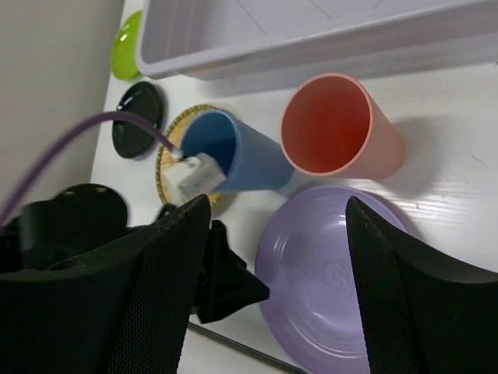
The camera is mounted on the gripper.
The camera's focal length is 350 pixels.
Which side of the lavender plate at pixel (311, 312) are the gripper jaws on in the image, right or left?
left
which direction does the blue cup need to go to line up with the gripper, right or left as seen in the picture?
right
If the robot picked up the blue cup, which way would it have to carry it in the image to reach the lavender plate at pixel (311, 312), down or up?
down
